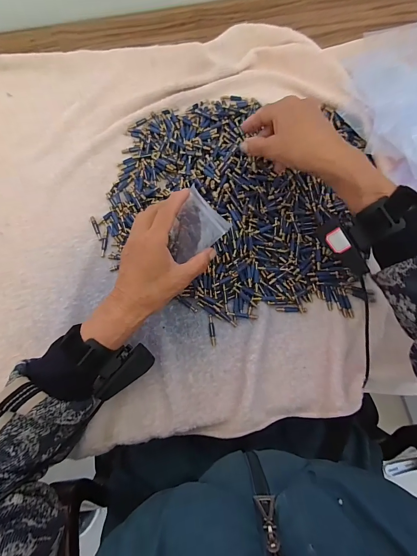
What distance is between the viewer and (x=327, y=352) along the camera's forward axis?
361 mm

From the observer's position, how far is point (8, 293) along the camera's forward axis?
0.393 m

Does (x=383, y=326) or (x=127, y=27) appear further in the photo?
(x=127, y=27)

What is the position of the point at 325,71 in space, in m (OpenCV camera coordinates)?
(0.187, -0.332, 0.465)

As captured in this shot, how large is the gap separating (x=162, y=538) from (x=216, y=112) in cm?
51.4

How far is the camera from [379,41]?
0.474 meters

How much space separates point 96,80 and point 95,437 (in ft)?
1.757

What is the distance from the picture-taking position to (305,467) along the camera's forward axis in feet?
0.850

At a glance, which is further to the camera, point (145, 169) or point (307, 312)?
point (145, 169)

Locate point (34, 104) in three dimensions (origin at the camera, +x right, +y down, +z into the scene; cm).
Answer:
(-28.2, -28.0, 46.8)

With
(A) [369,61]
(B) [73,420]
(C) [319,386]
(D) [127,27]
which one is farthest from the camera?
(D) [127,27]

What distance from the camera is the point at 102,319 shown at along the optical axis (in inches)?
11.91

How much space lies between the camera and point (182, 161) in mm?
429

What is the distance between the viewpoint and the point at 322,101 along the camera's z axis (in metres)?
0.464

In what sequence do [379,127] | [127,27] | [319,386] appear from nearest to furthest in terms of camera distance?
1. [319,386]
2. [379,127]
3. [127,27]

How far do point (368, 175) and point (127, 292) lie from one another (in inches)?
10.24

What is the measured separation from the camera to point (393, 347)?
35.9cm

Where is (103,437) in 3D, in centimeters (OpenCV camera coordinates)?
(-12.7, 19.3, 35.0)

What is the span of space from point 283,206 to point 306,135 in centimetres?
12.1

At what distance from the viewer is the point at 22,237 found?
414 mm

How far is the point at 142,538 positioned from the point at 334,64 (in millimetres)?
638

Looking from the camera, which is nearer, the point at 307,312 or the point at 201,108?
the point at 307,312

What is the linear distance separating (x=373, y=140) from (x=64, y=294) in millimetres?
478
